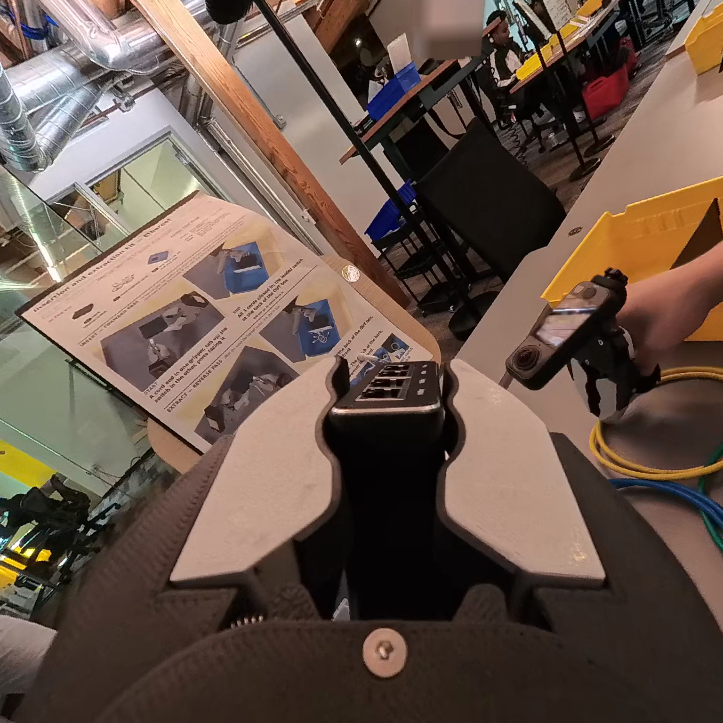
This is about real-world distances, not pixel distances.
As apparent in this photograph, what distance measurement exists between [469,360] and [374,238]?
7.146 feet

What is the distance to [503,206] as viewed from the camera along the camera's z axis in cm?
113.0

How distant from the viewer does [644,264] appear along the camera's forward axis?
590mm

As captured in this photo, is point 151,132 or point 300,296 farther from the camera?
point 151,132

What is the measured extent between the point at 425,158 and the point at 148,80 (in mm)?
2574

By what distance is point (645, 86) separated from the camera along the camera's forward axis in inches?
138.42

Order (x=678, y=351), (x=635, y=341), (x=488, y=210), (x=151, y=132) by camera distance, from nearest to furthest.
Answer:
(x=635, y=341) → (x=678, y=351) → (x=488, y=210) → (x=151, y=132)

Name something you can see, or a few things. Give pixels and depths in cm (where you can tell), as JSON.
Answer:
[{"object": "yellow bin", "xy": [678, 240]}, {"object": "black ethernet switch", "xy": [385, 391], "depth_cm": 11.0}, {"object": "yellow cord", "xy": [630, 467]}, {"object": "instruction sheet", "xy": [219, 328], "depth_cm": 47.5}]

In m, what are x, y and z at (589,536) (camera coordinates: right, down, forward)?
(0.041, 0.032, 0.063)

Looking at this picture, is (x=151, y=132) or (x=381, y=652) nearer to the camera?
(x=381, y=652)

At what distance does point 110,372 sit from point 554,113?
4801 millimetres

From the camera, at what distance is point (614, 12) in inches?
142.30

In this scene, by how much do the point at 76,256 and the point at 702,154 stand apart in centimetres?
439.7

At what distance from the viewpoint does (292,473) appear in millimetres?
82

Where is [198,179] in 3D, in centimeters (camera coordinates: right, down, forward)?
(-158.5, -177.7, 410.4)

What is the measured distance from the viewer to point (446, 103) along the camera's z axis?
4231 millimetres

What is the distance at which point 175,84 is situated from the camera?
13.678ft

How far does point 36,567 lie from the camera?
4309mm
